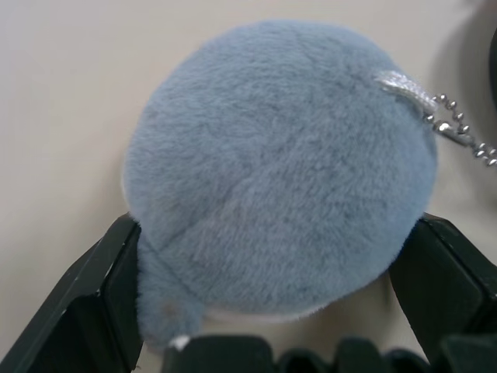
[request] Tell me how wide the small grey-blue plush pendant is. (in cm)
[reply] 7.6
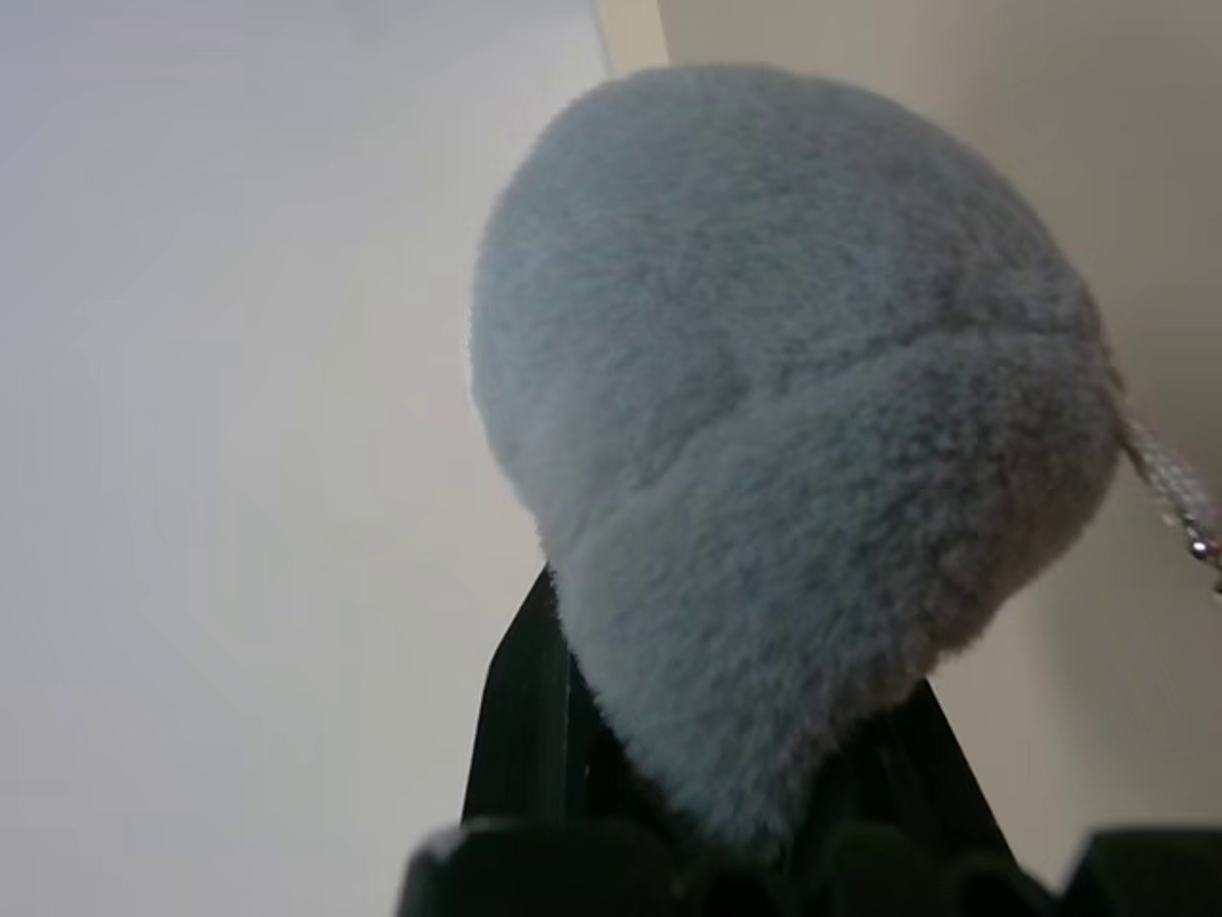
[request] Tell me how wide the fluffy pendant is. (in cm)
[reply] 6.1
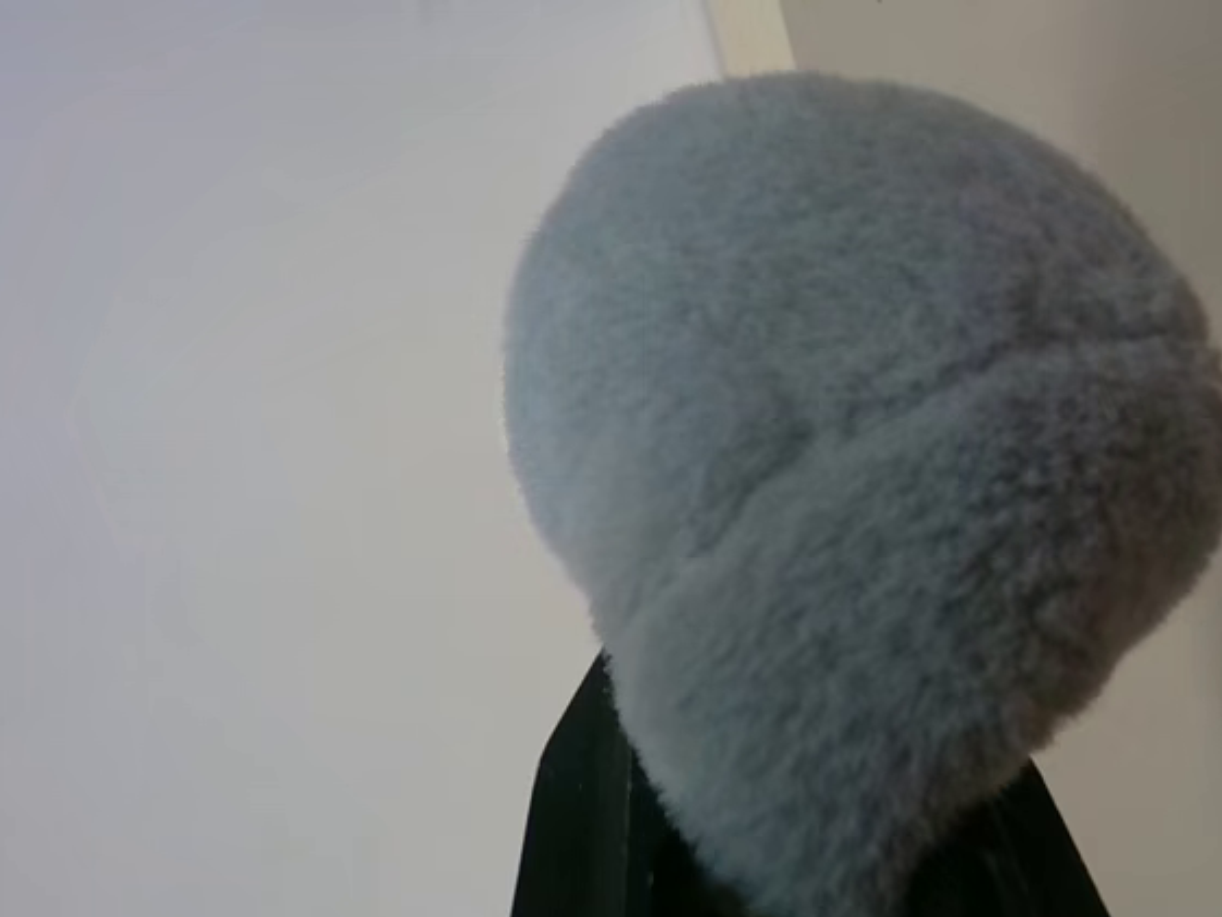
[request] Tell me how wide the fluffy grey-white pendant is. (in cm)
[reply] 5.9
